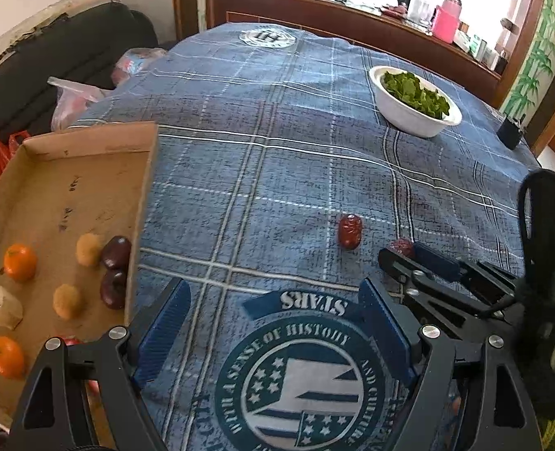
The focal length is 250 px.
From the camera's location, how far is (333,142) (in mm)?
271

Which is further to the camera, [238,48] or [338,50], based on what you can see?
[338,50]

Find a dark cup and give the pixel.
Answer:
[511, 133]

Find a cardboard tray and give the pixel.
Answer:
(140, 196)

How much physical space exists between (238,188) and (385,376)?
0.202 m

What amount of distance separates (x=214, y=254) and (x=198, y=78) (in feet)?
0.976

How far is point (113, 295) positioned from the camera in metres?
0.142

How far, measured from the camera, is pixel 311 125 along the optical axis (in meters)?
0.275

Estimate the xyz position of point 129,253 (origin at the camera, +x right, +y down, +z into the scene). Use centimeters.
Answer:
(-10.8, 2.2, 16.4)

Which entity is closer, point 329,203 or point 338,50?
point 329,203

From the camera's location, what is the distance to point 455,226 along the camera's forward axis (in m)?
0.219

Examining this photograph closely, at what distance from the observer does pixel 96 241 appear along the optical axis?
0.160 meters

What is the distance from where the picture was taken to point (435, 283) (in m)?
0.128

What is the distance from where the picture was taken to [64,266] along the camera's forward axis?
15.8 centimetres

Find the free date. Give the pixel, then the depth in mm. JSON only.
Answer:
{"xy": [350, 232], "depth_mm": 197}

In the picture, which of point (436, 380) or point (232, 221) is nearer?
point (436, 380)

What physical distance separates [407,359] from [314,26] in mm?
920

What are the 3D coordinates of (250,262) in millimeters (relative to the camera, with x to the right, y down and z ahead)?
(-21, 28, 192)

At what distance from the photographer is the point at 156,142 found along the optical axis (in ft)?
0.702

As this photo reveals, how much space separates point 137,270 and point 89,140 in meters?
0.166
